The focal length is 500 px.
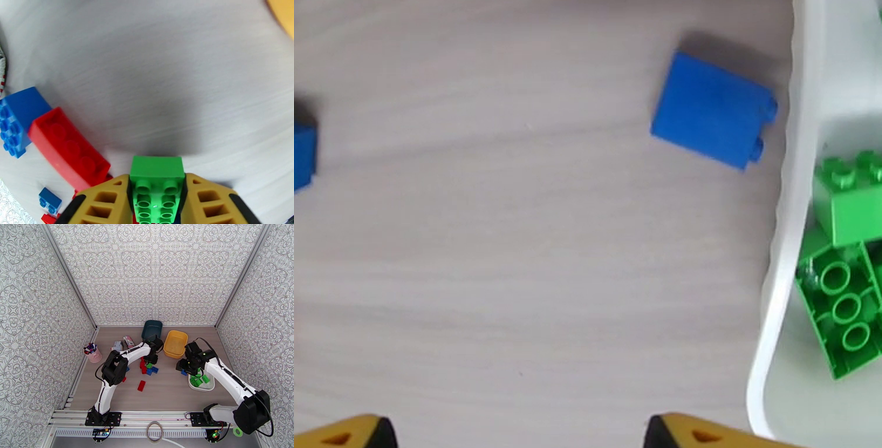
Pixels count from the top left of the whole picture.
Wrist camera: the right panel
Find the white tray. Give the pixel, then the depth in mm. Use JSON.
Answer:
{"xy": [813, 10], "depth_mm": 104}

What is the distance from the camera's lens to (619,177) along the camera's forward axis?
0.198 meters

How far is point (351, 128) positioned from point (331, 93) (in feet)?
0.069

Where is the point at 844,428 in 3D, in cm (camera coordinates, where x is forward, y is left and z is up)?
(16.6, -10.7, -8.4)

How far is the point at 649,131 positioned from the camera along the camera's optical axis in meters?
0.189

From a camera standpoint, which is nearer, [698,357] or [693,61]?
[693,61]

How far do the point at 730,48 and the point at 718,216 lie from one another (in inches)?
2.60

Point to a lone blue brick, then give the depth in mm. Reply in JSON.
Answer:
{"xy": [713, 111], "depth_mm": 166}

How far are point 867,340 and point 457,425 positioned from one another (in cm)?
22.9

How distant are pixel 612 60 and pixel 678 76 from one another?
30 millimetres

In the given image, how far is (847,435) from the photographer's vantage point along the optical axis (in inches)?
6.41

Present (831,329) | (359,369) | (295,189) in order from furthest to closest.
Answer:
(359,369), (295,189), (831,329)

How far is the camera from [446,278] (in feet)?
0.767

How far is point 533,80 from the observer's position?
191 millimetres

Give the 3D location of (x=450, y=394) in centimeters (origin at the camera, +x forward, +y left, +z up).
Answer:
(26.3, 7.6, -9.8)

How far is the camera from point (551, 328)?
9.09 inches

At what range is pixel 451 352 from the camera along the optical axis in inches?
9.88

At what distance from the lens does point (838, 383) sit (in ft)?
0.625
